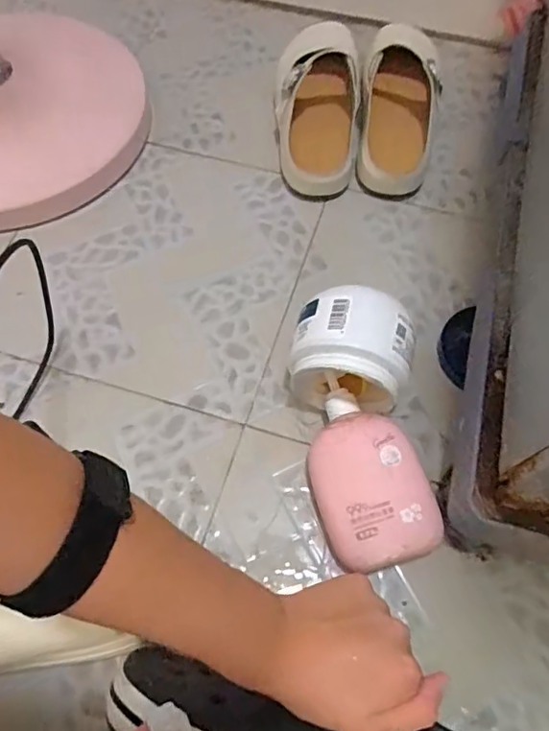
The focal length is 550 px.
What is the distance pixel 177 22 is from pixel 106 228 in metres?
0.360

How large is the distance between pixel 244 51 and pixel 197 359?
0.460 metres

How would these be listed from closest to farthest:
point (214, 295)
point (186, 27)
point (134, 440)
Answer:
1. point (134, 440)
2. point (214, 295)
3. point (186, 27)

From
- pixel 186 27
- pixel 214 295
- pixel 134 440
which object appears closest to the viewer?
pixel 134 440

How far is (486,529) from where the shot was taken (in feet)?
1.301

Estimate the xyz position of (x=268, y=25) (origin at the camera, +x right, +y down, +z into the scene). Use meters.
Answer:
(-0.008, -0.449, 0.730)

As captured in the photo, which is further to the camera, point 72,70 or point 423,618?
point 72,70

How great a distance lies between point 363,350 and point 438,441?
5.00 inches

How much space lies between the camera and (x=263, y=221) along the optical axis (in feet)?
1.946

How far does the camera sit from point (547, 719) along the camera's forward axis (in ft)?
1.285

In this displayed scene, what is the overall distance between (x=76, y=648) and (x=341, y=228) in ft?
1.502

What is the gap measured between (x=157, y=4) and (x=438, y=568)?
80.2 centimetres

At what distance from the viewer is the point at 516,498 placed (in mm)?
369

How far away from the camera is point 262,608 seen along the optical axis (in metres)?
0.302

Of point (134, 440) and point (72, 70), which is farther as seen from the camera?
point (72, 70)

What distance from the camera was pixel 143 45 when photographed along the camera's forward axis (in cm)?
70.9

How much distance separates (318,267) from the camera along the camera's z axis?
57.6 centimetres

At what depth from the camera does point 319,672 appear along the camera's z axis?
29.8cm

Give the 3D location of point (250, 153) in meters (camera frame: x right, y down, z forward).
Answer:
(-0.028, -0.249, 0.647)

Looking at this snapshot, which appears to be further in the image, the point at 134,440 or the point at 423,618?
the point at 134,440

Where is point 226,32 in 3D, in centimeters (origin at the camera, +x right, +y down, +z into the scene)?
(-6.5, -44.6, 73.9)

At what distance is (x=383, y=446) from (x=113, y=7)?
29.17 inches

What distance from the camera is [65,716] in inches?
15.45
